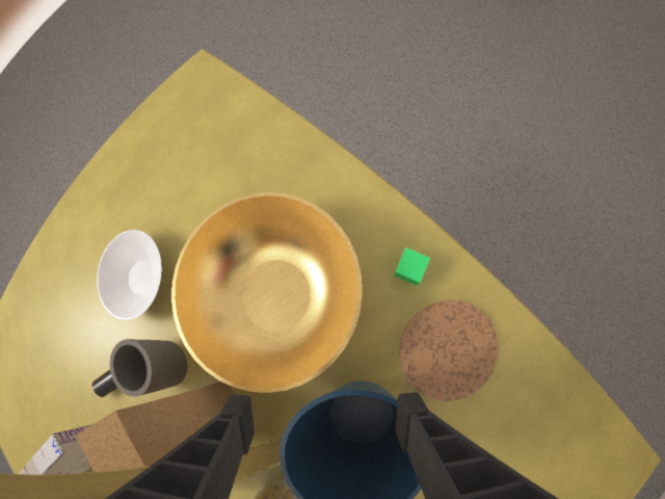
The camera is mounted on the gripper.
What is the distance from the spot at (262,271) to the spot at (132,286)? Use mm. 150
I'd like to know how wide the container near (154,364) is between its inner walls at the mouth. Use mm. 39
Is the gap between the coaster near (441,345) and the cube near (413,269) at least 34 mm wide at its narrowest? No
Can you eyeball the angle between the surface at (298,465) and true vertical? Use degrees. 7
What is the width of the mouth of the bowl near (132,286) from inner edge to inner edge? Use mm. 87
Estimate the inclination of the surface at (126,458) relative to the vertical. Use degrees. 90
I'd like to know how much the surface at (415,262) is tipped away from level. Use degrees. 0
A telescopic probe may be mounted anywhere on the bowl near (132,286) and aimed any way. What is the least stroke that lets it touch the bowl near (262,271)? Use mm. 36
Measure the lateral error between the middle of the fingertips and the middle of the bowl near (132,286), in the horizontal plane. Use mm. 230
